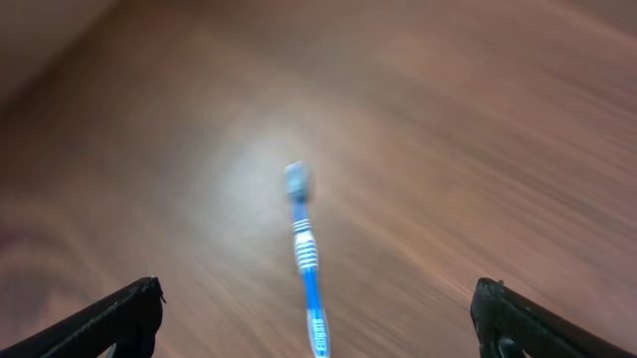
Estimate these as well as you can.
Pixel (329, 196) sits 33.5 centimetres from the camera.
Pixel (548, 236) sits 31.8 centimetres from the camera.
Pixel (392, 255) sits 31.6 centimetres from the camera.
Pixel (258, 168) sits 34.5 centimetres from the camera.
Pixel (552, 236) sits 31.8 centimetres from the camera.
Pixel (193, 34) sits 40.1 centimetres from the camera.
